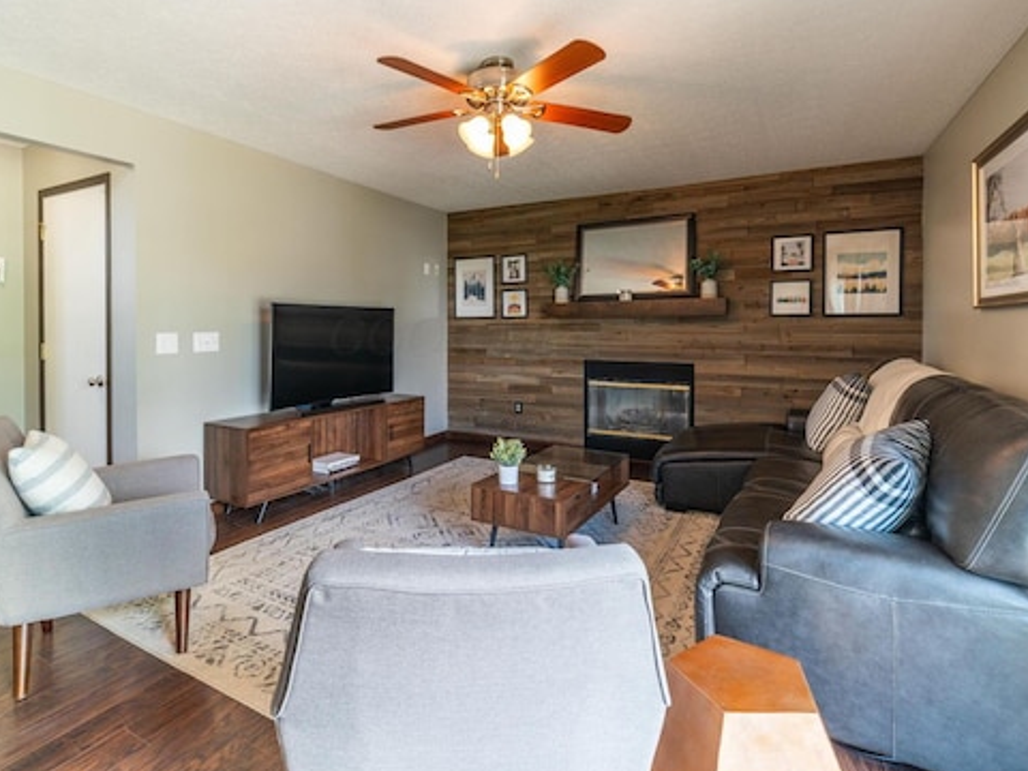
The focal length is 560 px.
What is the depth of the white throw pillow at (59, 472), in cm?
196.1
